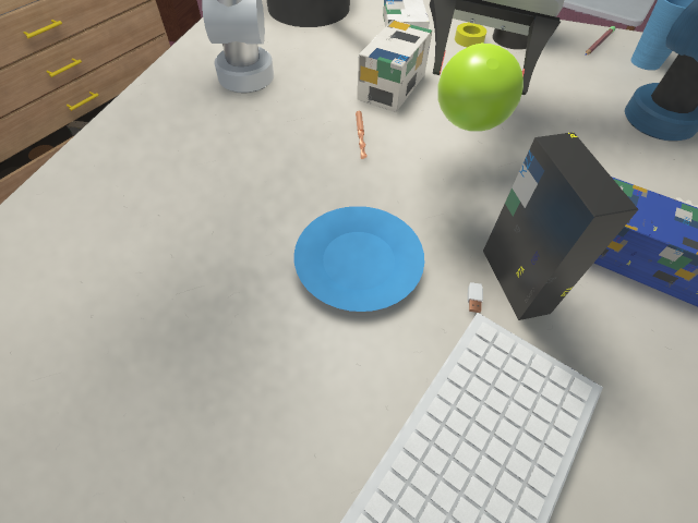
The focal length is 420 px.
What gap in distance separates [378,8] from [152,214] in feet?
2.11

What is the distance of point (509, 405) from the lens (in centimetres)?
37.8

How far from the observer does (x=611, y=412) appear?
393 millimetres

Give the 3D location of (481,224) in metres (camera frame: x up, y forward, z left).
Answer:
(0.045, 0.524, -0.164)

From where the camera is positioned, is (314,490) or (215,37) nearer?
(314,490)

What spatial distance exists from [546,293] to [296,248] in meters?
0.26

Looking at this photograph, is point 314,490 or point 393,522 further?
point 314,490

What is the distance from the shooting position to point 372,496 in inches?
13.17

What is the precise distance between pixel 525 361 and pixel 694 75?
0.48m

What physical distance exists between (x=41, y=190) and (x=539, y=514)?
25.72 inches

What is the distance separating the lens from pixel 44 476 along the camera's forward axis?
353 millimetres

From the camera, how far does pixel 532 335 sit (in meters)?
0.44

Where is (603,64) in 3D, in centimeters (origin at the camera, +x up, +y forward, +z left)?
(34.8, 74.8, -45.0)

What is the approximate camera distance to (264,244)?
0.50 meters

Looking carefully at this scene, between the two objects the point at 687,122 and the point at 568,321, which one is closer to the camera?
the point at 568,321

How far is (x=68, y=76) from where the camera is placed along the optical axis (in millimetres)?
1471

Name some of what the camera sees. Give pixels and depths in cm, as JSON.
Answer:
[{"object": "box", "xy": [393, 64], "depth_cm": 59.9}, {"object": "plate", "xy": [359, 258], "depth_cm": 48.6}, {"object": "USB stick", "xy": [474, 296], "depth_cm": 45.3}]

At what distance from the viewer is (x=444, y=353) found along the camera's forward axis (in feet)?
1.39
